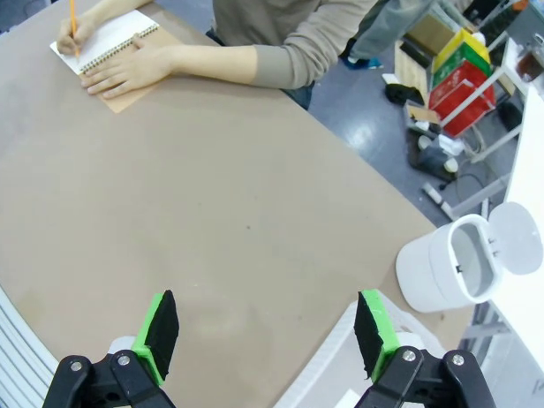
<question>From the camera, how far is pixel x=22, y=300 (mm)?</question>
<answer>around 353mm</answer>
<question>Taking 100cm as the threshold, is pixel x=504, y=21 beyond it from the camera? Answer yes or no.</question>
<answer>yes</answer>
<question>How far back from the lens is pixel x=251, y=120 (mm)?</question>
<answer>around 557mm</answer>
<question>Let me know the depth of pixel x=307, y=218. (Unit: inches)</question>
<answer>around 20.2in</answer>
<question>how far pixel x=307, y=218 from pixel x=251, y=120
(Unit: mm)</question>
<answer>around 200mm</answer>
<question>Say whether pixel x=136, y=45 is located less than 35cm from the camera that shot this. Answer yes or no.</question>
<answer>no</answer>
